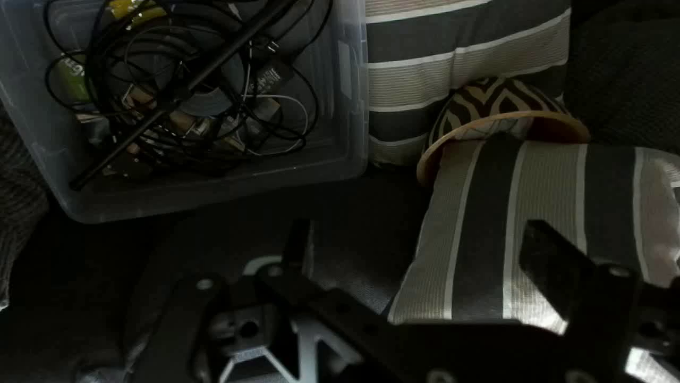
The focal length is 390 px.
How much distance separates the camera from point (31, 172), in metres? 0.655 metres.
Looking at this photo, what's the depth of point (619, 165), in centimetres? 59.1 centimetres.
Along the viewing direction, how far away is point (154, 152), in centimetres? 77.0 centimetres.
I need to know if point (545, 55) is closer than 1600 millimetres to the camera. Yes.
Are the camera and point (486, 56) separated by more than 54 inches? No.
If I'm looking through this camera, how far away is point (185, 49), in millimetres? 669 millimetres.
